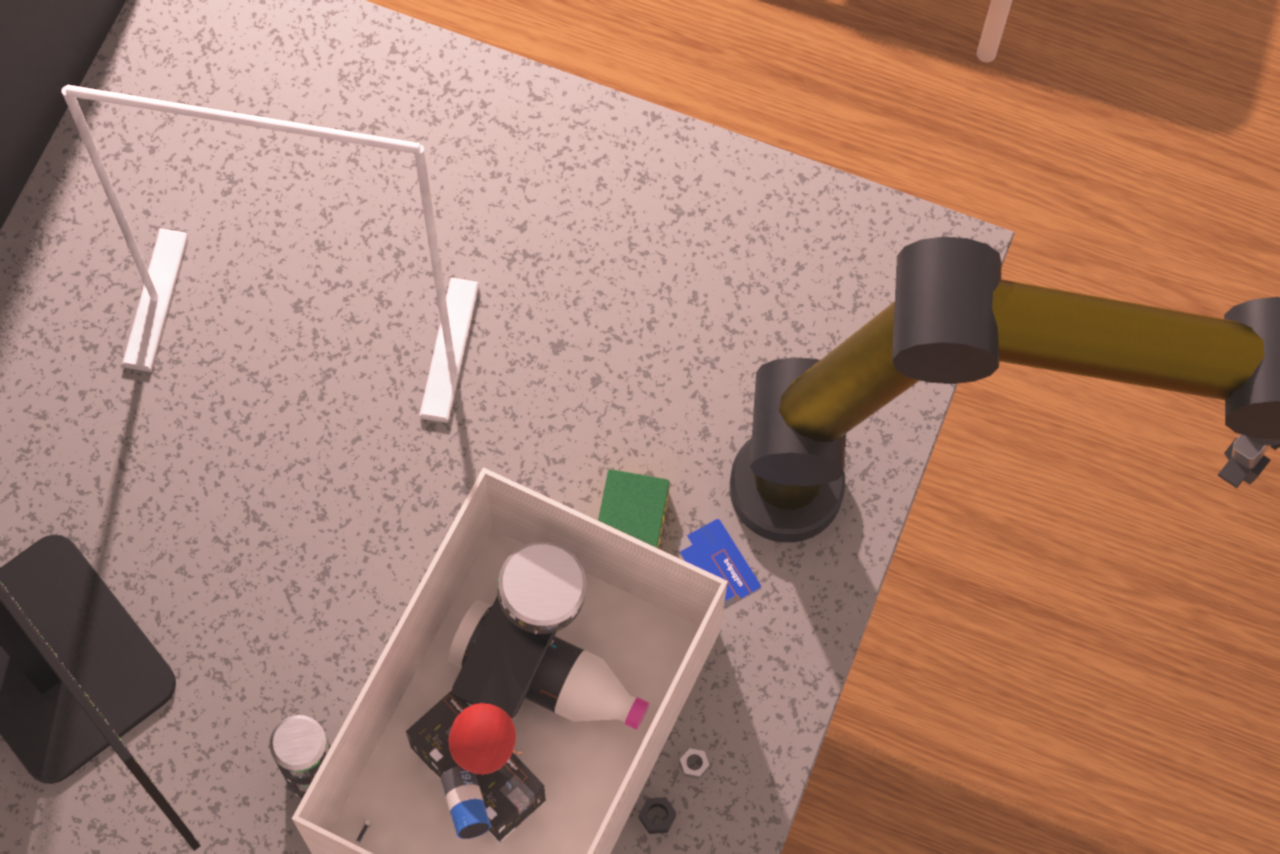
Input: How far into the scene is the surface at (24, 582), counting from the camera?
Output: ~2.45 meters
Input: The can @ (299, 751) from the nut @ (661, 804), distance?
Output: ~0.36 meters
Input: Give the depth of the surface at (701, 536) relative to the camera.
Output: ~2.49 meters
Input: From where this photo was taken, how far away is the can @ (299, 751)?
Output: ~2.27 meters
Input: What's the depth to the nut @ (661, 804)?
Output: ~2.37 meters
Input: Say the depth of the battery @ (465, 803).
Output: ~2.27 meters
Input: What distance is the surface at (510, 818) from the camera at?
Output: ~2.32 meters
